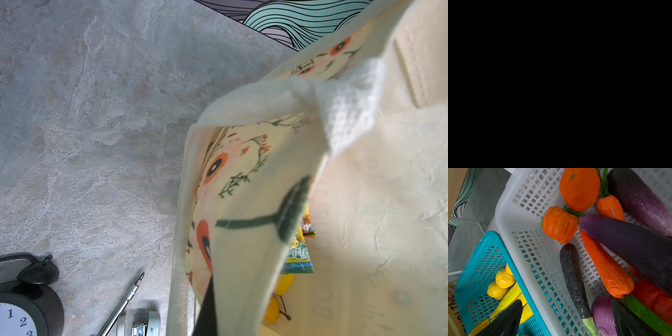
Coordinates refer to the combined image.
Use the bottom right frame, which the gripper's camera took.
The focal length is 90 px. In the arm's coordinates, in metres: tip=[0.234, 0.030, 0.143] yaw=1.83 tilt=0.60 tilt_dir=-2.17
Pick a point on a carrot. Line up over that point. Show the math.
Carrot: at (606, 269)
Spot straight below the gripper: (588, 273)
Offset right in the image: about 0.038 m
Offset up in the image: about 0.021 m
Image right, in the arm's axes = (cos(yaw), sin(yaw)) = (cos(1.83), sin(1.83)) = (-0.256, 0.967)
Image up, in the arm's axes = (-sin(yaw), cos(yaw)) = (-0.967, -0.256)
Move = offset right * image right + offset up * image up = 0.038 * (-0.256, 0.967) + 0.021 * (-0.967, -0.256) = (-0.030, 0.031) m
Target = tip + move = (0.234, 0.030) + (-0.030, 0.031) = (0.204, 0.061) m
Length of the move = sqrt((-0.030)^2 + 0.031^2) = 0.043 m
Lined up before the move (within 0.02 m)? 0.043 >= 0.02, so no
